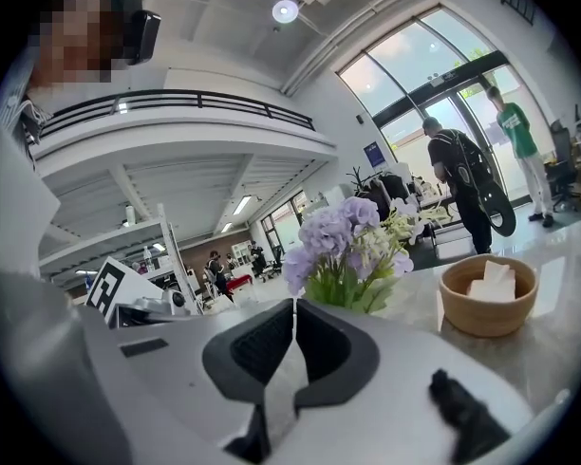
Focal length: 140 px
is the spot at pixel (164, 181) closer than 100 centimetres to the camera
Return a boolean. false
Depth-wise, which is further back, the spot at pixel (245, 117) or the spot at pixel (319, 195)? spot at pixel (319, 195)
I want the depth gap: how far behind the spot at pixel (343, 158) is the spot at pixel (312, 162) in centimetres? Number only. 58
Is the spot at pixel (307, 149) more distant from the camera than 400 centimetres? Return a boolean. false
